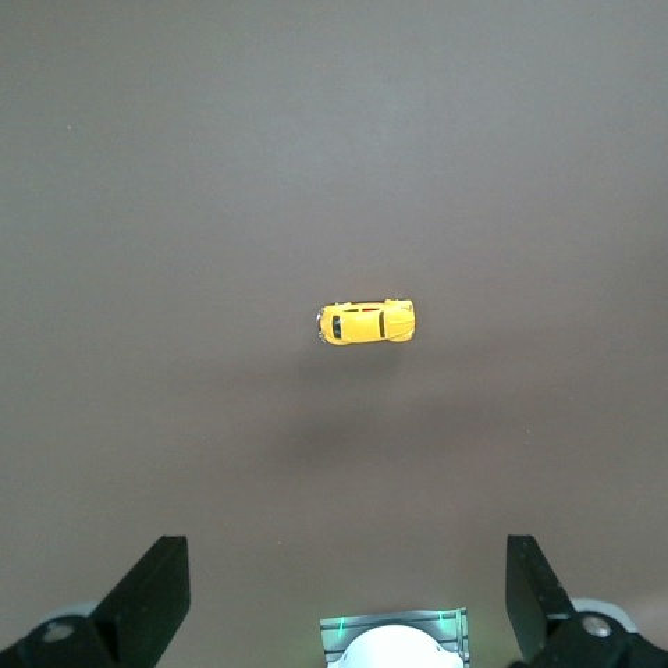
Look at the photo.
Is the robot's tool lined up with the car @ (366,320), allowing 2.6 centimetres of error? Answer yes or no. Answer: no
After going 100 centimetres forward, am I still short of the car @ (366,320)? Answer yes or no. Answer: no
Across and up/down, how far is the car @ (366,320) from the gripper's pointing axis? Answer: left: 0.8 centimetres, then up: 4.6 centimetres
